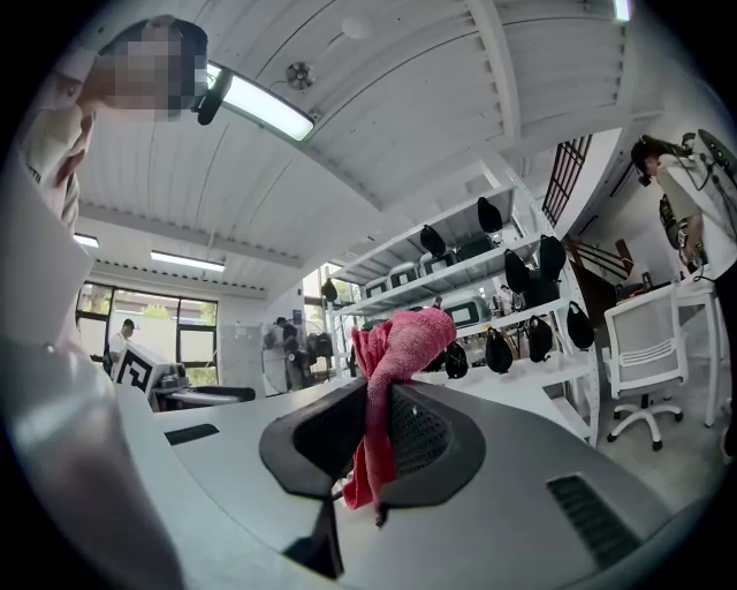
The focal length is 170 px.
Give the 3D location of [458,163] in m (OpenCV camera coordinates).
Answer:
(0.947, -1.480, 1.624)

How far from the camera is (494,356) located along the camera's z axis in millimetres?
826

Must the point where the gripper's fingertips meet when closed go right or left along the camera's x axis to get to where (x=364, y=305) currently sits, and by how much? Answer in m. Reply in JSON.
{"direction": "left", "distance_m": 0.100}

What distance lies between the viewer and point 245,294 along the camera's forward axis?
377.0cm

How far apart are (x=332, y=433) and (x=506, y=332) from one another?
2.794 metres

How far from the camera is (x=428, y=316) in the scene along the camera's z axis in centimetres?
11.4

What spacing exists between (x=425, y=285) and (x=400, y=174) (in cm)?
145.6

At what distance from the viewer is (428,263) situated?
53.24 inches

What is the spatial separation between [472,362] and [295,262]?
144.07 inches

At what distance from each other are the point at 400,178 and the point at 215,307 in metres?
4.537

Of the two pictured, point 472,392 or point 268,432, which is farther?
point 472,392

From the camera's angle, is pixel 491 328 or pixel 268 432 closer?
pixel 268 432

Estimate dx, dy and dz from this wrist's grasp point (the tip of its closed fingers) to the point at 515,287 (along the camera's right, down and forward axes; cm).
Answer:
(80.0, -7.7, 73.6)

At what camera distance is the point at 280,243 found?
266.0 centimetres

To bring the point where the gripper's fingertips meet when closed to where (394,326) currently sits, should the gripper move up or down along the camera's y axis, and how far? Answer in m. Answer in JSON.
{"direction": "up", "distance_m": 0.030}

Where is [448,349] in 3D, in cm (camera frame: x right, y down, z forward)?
(44.9, 36.1, 101.2)

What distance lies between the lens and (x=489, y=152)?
137.8cm

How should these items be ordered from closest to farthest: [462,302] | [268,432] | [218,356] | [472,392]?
[268,432] < [472,392] < [462,302] < [218,356]

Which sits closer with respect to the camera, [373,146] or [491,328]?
[491,328]

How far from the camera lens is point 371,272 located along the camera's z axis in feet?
6.370

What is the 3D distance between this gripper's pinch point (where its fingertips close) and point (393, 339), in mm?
29

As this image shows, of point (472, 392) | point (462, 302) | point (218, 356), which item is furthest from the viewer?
point (218, 356)

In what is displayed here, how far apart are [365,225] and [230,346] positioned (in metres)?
3.713

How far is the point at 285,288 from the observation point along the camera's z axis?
12.522 feet

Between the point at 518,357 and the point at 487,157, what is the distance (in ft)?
8.742

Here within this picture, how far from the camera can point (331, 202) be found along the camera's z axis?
2.089 metres

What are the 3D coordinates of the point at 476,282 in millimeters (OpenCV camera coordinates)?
(946, -84, 1524)
